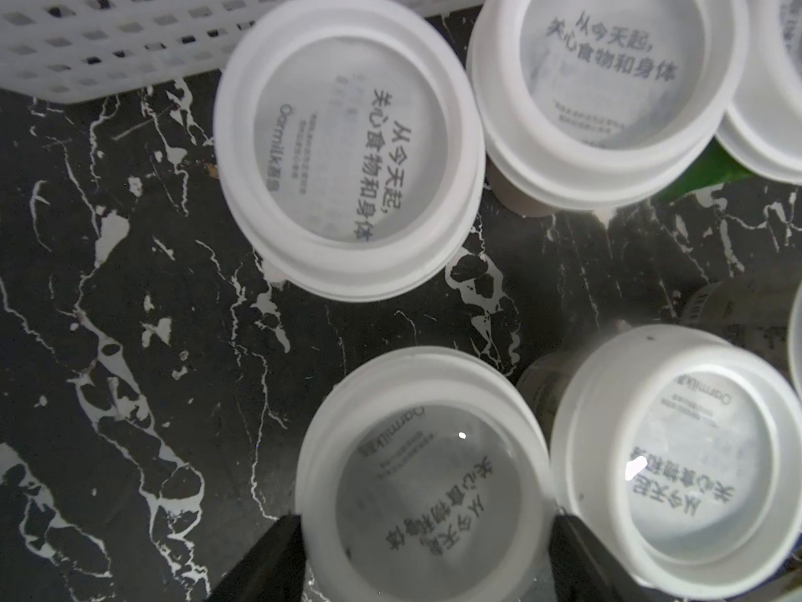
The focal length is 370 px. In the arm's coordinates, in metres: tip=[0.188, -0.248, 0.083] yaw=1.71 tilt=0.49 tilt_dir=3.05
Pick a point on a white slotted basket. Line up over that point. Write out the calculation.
White slotted basket: pixel (63, 51)
Going straight down, the gripper lands at: (411, 443)
Error right in the image ~ -0.111 m
Error up in the image ~ 0.130 m
Image right, in the arm's axes = (cos(yaw), sin(yaw)) = (cos(1.71), sin(1.71)) = (-0.139, 0.990)
Image up, in the arm's axes = (-sin(yaw), cos(yaw)) = (-0.990, -0.139)
Move = error right * image right + error up * image up = -0.111 * (-0.139, 0.990) + 0.130 * (-0.990, -0.139) = (-0.113, -0.128) m
New position = tip + move = (0.188, -0.248) + (-0.113, -0.128) = (0.075, -0.376) m
Distance to move = sqrt((-0.113)**2 + (-0.128)**2) = 0.171 m
Already lined up (within 0.02 m)? 0.171 >= 0.02, so no
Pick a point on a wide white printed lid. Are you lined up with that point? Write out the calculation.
Wide white printed lid: pixel (348, 134)
Going straight down, the gripper lands at: (411, 443)
Error right in the image ~ -0.021 m
Error up in the image ~ 0.097 m
Image right, in the arm's axes = (cos(yaw), sin(yaw)) = (cos(1.71), sin(1.71)) = (-0.139, 0.990)
Image up, in the arm's axes = (-sin(yaw), cos(yaw)) = (-0.990, -0.139)
Move = error right * image right + error up * image up = -0.021 * (-0.139, 0.990) + 0.097 * (-0.990, -0.139) = (-0.093, -0.034) m
New position = tip + move = (0.188, -0.248) + (-0.093, -0.034) = (0.095, -0.282) m
Distance to move = sqrt((-0.093)**2 + (-0.034)**2) = 0.099 m
Lined up (within 0.02 m)? 0.099 >= 0.02, so no
